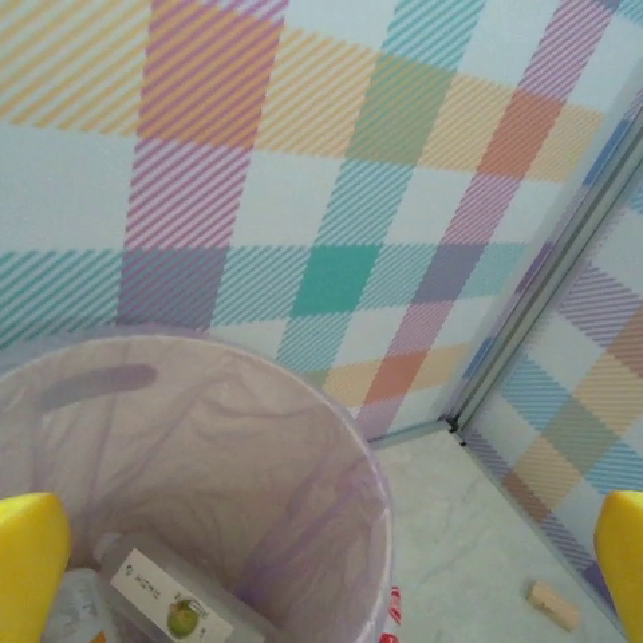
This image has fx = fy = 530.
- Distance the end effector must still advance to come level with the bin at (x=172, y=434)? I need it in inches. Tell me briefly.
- About 11.5 inches, forward only.
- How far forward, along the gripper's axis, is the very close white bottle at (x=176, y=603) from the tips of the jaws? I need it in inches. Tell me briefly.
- The very close white bottle at (x=176, y=603): 8.1 inches.
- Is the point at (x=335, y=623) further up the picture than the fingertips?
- No.
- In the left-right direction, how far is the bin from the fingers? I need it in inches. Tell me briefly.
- Roughly 5.2 inches to the left.
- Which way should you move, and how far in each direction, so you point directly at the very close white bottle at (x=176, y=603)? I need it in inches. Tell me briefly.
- Roughly 4.7 inches to the left and 12.1 inches down.
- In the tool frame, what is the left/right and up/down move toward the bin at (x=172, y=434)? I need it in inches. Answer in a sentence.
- The alignment correction needed for the bin at (x=172, y=434) in the gripper frame is 5.2 inches to the left and 8.2 inches down.
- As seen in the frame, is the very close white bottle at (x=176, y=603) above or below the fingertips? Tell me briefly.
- The very close white bottle at (x=176, y=603) appears below the fingertips in the frame.
